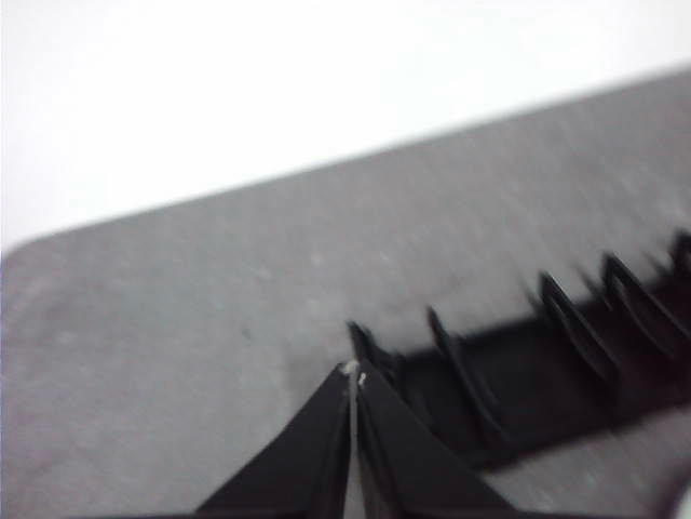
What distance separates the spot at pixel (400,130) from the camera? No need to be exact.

Around 75 centimetres.

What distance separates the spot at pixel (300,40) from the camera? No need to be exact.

Around 63 centimetres.

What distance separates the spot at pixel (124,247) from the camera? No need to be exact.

Around 68 centimetres.

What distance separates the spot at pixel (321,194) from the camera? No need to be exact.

Around 69 centimetres.

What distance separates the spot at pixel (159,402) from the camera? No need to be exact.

Around 48 centimetres.

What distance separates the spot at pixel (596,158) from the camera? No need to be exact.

Around 65 centimetres.

